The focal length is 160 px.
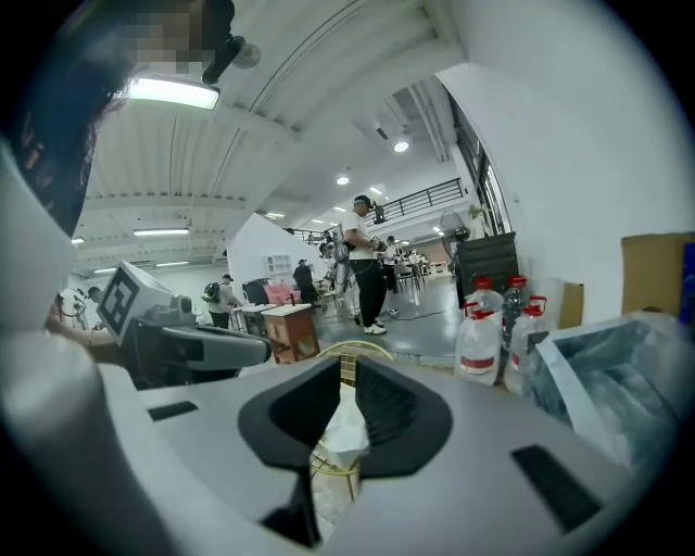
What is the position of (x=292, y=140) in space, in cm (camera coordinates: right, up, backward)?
(-63.8, 156.1, -155.6)

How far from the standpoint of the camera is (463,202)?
5009 mm

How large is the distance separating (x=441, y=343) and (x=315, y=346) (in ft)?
4.694

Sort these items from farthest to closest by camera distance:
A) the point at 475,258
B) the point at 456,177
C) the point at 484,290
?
the point at 456,177 → the point at 475,258 → the point at 484,290

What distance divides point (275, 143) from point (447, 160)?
6597 mm

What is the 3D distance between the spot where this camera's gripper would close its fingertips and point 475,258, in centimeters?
146.1

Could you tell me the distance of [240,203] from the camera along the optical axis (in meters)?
2.762

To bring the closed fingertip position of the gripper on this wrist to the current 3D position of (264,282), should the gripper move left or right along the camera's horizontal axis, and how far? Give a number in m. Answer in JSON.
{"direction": "left", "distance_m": 2.086}

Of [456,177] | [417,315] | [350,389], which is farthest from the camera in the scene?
[456,177]

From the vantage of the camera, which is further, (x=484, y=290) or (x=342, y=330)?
(x=342, y=330)

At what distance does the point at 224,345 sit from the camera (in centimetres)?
11.8

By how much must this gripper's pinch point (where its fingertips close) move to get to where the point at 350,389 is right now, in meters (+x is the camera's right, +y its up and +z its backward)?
(0.021, -0.434, -0.488)

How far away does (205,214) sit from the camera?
2774mm

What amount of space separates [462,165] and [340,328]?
6.302m

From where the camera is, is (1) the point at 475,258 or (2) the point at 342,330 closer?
(1) the point at 475,258

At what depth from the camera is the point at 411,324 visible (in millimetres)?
1981

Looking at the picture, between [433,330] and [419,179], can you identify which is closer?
[433,330]

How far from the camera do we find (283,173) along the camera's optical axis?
203.3cm

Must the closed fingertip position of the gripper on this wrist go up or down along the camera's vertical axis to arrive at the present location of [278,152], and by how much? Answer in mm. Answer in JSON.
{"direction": "up", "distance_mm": 1675}

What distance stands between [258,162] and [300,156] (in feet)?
2.383

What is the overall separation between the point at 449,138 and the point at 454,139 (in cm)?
20.5

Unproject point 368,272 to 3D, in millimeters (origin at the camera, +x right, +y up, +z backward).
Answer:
(238, 9, -1757)

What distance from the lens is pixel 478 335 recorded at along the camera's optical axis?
0.693m

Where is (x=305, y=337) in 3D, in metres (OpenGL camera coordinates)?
(-0.490, -0.769, -1.835)

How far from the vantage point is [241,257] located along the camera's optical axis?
4.294m

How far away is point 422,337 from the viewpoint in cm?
154.0

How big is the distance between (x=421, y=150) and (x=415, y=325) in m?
6.669
